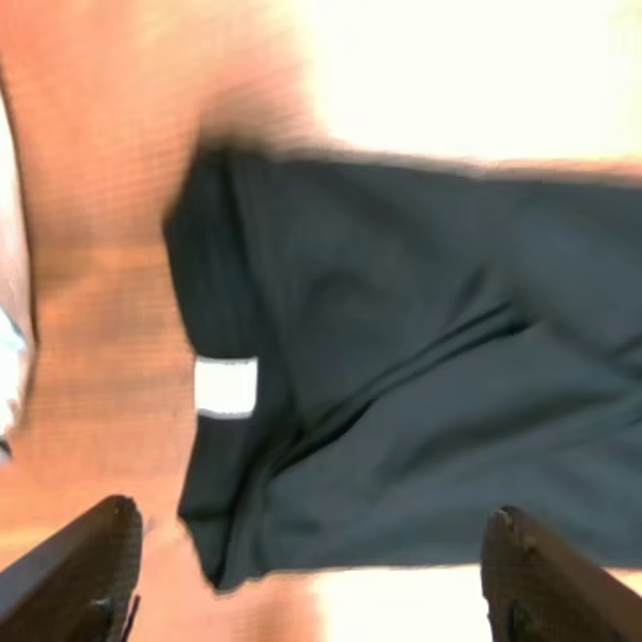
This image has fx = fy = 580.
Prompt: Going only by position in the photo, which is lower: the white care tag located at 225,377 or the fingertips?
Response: the fingertips

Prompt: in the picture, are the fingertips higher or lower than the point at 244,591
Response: higher

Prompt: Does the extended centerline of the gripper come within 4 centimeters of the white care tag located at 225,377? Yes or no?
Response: no

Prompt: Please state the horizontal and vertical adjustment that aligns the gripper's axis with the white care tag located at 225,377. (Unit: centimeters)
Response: left by 4.7 centimeters; down by 8.8 centimeters

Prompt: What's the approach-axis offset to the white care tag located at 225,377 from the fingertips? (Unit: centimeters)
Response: 19.1 centimeters

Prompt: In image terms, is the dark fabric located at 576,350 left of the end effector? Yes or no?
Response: no

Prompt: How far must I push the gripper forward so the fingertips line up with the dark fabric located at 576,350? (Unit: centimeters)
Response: 20.2 centimeters

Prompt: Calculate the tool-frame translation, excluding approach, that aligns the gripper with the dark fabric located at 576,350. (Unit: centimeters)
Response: right by 14.1 centimeters; down by 7.8 centimeters

